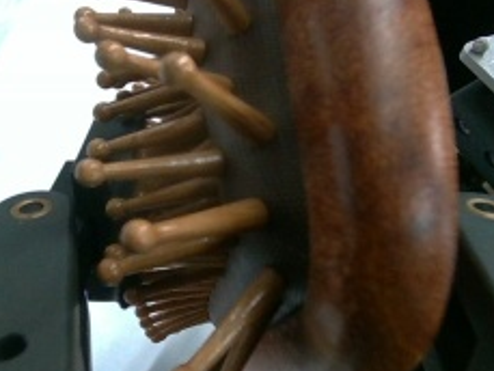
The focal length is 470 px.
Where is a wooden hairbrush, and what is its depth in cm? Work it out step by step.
Location: (287, 242)
Edge pixels: (76, 173), (454, 173)
Apparent size = 454 - 76 = 378 px
Real size ≈ 5.7 cm
Depth = focal length · real size / apparent size = 470 · 5.7 / 378 = 7.1 cm
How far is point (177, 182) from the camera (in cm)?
8.7
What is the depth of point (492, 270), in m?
0.066
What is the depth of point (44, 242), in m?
0.074
